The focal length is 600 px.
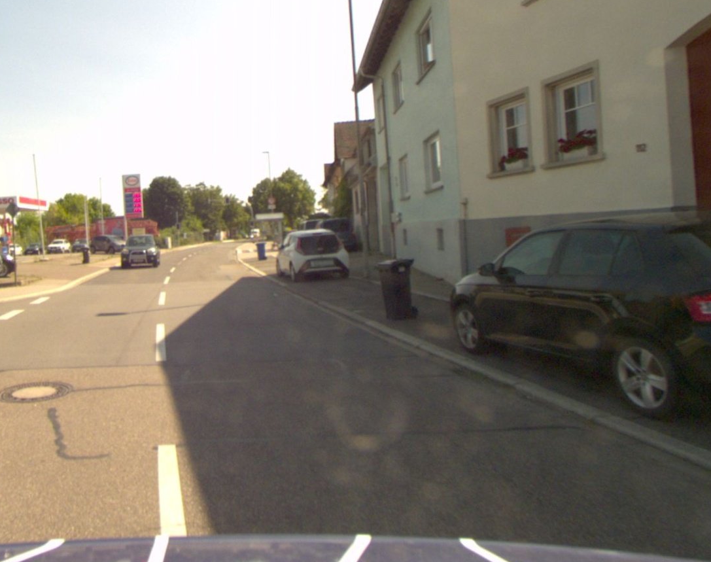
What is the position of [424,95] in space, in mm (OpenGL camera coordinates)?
(1474, 4690, -16070)

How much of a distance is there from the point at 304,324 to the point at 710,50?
6.61 m

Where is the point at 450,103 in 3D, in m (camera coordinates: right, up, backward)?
(1.75, 3.74, -13.53)

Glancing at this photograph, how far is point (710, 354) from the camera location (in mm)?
4775

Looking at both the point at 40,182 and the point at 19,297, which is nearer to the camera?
the point at 19,297

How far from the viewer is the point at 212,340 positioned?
30.6 feet

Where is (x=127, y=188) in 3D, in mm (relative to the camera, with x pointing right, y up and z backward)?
(-21085, 8508, -51604)

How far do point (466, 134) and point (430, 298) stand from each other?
3.42m

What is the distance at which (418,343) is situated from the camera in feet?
29.9

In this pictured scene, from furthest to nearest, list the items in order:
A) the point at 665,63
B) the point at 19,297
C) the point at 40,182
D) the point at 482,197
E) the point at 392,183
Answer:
the point at 40,182 > the point at 392,183 > the point at 19,297 > the point at 482,197 > the point at 665,63

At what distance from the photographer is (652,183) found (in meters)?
9.29

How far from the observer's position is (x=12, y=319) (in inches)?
436

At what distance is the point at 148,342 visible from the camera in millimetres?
9081

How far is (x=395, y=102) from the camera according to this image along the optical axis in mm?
20568

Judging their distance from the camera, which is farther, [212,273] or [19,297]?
[212,273]

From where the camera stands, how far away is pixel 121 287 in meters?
17.9

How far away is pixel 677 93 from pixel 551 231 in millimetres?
2750

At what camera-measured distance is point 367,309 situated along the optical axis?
12376 mm

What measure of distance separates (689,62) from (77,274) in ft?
71.3

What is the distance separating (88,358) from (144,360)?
82 cm

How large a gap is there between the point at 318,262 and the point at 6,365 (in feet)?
35.8

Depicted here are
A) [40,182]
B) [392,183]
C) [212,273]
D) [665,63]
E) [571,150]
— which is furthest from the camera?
[40,182]

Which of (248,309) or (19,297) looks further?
(19,297)
